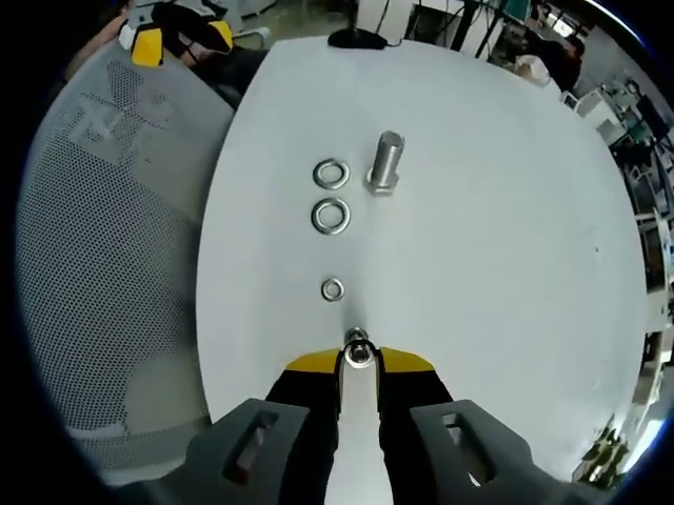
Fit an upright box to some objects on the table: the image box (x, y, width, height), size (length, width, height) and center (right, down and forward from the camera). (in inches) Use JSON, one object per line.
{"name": "large silver bolt", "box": [365, 130, 39, 66], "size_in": [1.0, 0.8, 2.7], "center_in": [1.6, -2.8, 6.9]}

